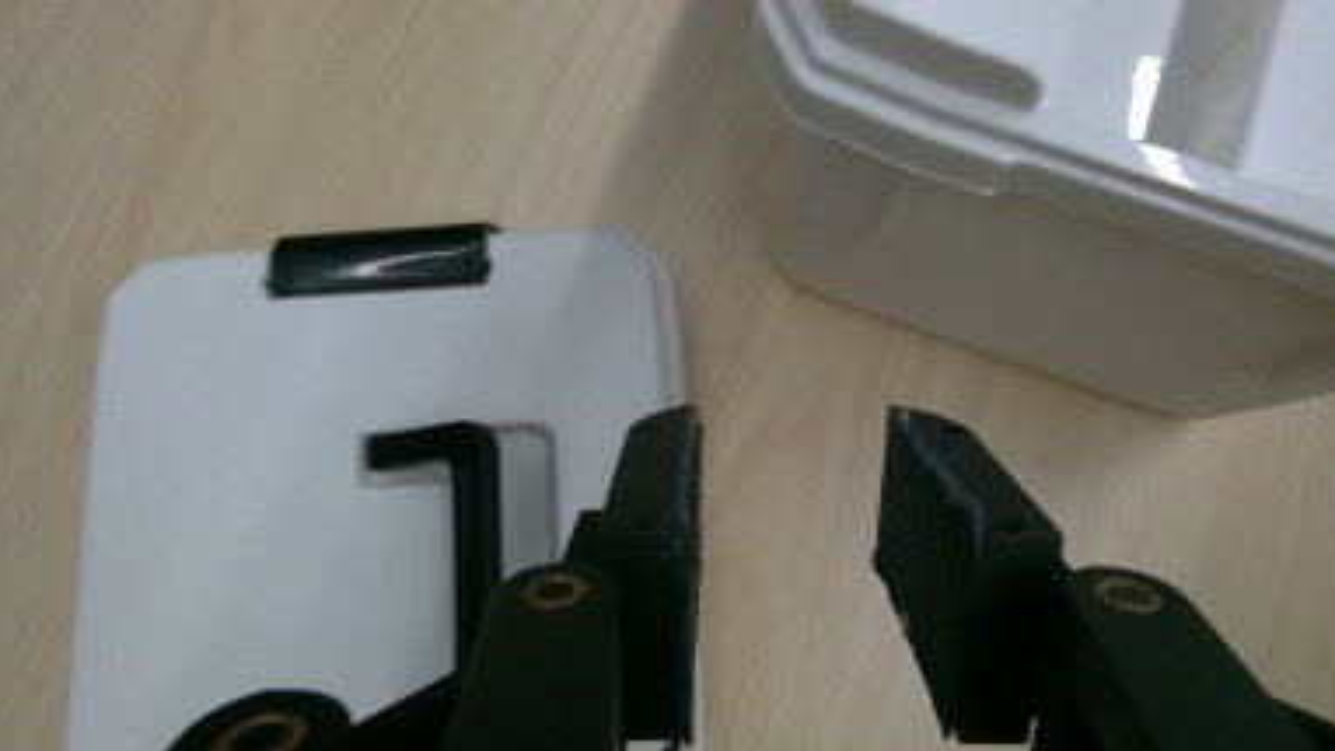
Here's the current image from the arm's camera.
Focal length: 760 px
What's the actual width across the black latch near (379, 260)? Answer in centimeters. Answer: Around 2.0 cm, I'd say.
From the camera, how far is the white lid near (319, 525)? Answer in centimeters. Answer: The white lid near (319, 525) sits about 22.2 cm away.
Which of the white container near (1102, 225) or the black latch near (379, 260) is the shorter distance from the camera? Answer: The closer one is the white container.
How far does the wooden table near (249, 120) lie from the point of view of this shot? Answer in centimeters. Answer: Maybe 27.6 cm.
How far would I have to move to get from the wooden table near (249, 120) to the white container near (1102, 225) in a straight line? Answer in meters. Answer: Roughly 0.289 m in a straight line.
